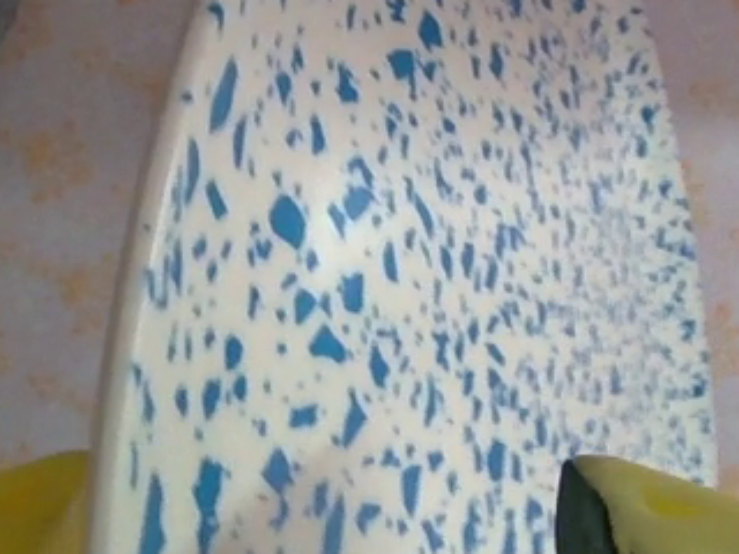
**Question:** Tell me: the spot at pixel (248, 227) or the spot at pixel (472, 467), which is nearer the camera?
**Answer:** the spot at pixel (248, 227)

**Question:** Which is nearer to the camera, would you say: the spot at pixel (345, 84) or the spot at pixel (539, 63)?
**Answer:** the spot at pixel (345, 84)

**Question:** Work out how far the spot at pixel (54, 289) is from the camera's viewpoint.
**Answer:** about 23.8 inches

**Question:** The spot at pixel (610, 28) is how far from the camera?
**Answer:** about 8.8 inches

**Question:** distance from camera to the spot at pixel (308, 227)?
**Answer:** about 3.9 inches

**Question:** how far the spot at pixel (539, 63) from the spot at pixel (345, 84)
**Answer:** about 3.4 inches

